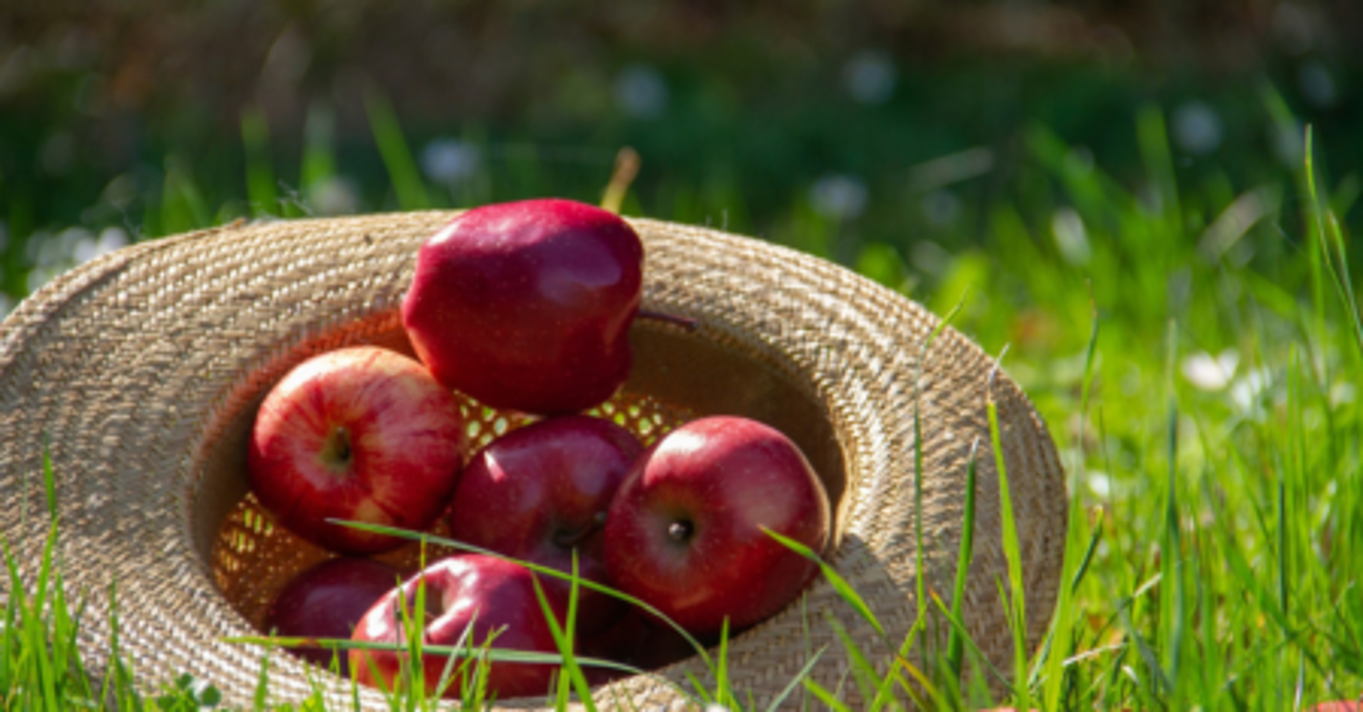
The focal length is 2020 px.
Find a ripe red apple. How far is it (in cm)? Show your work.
Location: (528, 304)
Opposite edges: (404, 319), (640, 289)
Size in pixels = √((640 − 404)² + (319 − 289)²) = 238 px
Physical size ≈ 7.5 cm
Distance from the camera = focal length × physical size ÷ size in pixels = 2020 × 7.5 ÷ 238 = 63.7 cm
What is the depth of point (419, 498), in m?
0.647
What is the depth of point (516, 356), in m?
0.640
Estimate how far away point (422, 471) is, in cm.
64.4
